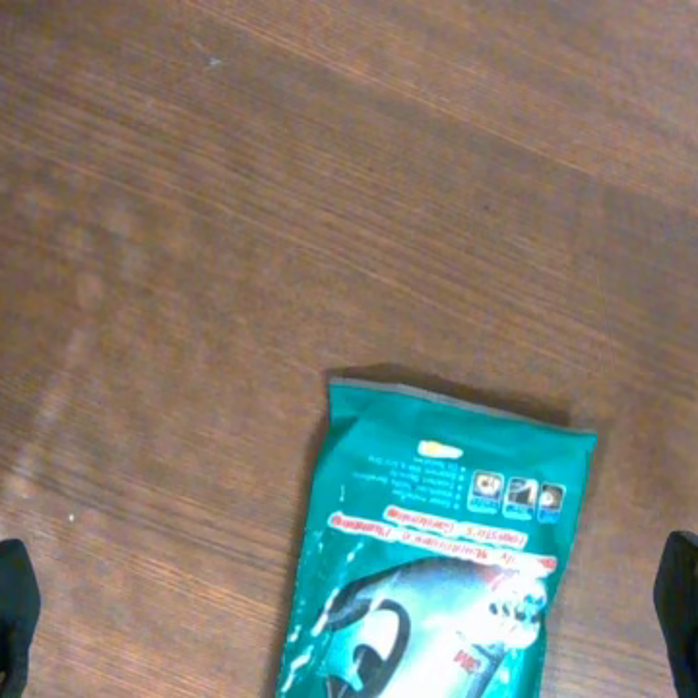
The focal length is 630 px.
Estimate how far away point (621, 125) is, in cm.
36.0
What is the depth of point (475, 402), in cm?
34.1
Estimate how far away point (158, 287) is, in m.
0.338
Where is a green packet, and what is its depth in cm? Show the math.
Position in the image: (450, 477)
Edges: (305, 534), (558, 580)
Span in the image = √((558 - 305)² + (580 - 534)²) = 257 px
True span ≈ 12.9 cm
Distance = focal length · true span / span in the image = 630 · 12.9 / 257 = 31.6 cm
